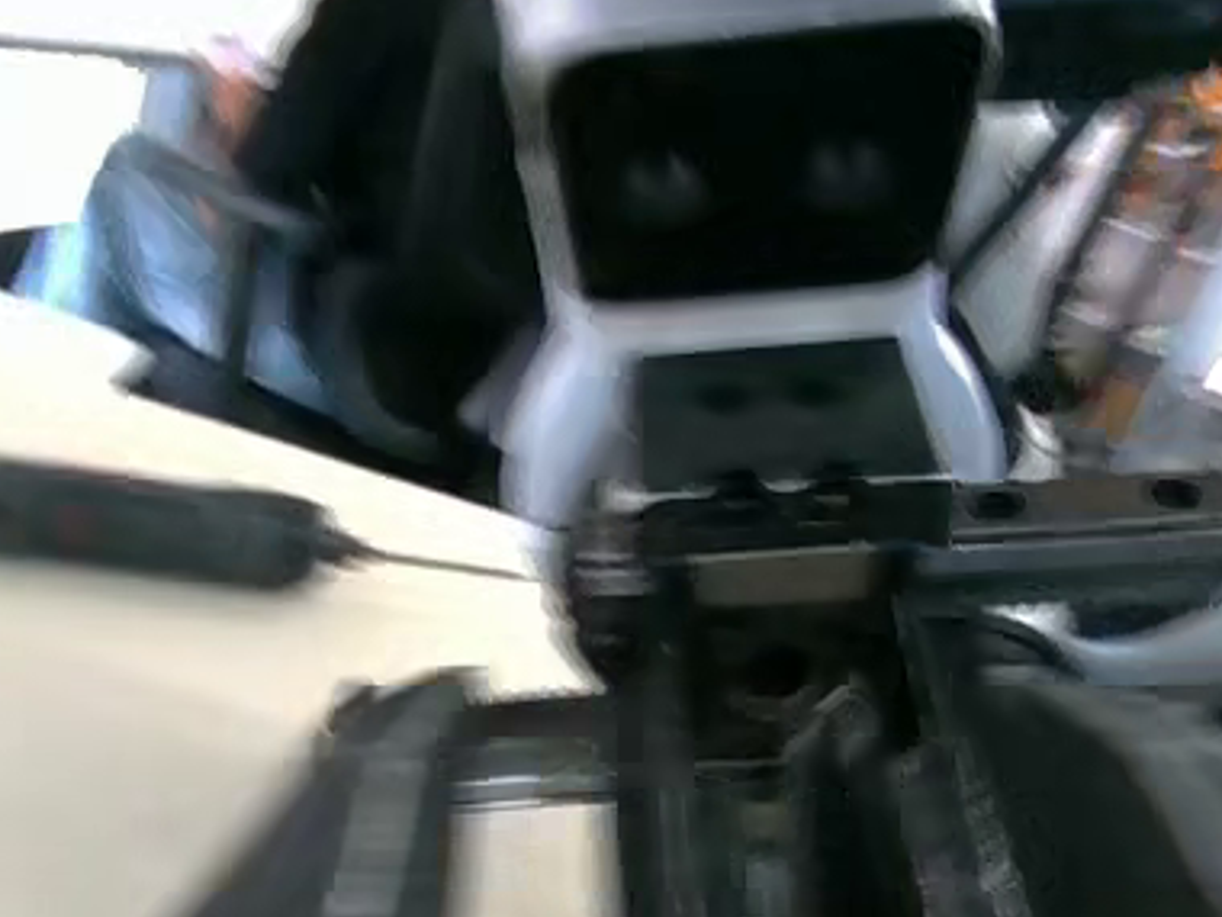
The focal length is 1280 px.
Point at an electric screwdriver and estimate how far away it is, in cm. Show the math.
Position in the image: (78, 506)
Opposite edges: (175, 578), (187, 485)
Span in pixels = sqrt((187 - 175)^2 + (578 - 485)^2) = 94 px
Physical span ≈ 3.6 cm
Distance = focal length * physical span / span in pixels = 1280 * 3.6 / 94 = 49.0 cm
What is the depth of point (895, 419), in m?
0.14
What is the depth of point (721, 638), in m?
0.14
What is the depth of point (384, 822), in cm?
7.3
